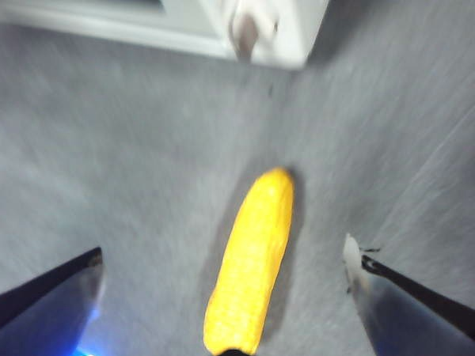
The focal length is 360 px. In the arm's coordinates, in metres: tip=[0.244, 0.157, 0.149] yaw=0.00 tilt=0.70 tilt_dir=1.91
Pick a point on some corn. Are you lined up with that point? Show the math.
Corn: at (253, 262)
Where the gripper would land if it went straight down: (272, 272)
Gap right in the image ≈ -0.012 m
Gap up in the image ≈ 0.007 m
Image right, in the arm's axes = (cos(yaw), sin(yaw)) = (cos(0.00), sin(0.00)) = (1.000, 0.000)
Image up, in the arm's axes = (-sin(yaw), cos(yaw)) = (0.000, 1.000)
Move = gap right * image right + gap up * image up = -0.012 * (1.000, 0.000) + 0.007 * (0.000, 1.000) = (-0.012, 0.007) m
Goal = tip + move = (0.244, 0.157) + (-0.012, 0.007) = (0.232, 0.164) m
Distance to move = sqrt((-0.012)^2 + 0.007^2) = 0.014 m
Lined up (within 0.02 m)? 0.014 < 0.02, so yes
